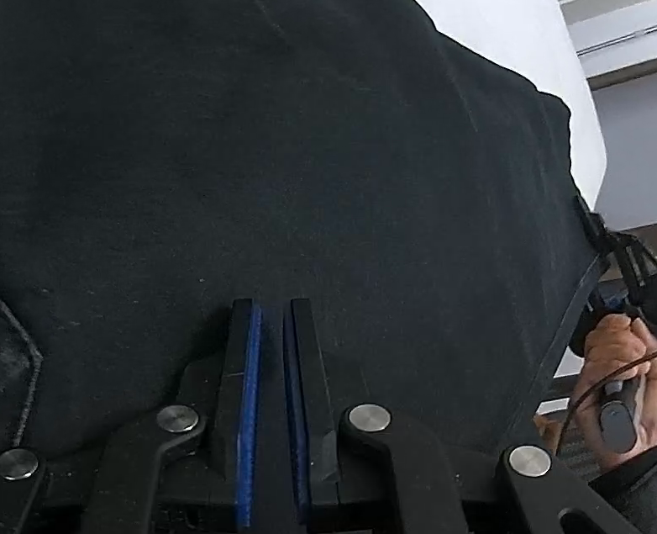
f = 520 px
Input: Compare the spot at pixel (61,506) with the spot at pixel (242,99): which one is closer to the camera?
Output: The spot at pixel (61,506).
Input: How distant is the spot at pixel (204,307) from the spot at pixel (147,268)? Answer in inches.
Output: 0.7 in.
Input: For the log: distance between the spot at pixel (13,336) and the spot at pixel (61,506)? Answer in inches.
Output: 1.4 in.
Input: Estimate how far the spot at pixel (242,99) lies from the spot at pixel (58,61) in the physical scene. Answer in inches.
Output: 2.3 in.
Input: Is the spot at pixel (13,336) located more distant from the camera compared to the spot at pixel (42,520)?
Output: Yes.
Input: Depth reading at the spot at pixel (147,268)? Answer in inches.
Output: 4.6 in.
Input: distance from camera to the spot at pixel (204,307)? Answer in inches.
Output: 5.1 in.
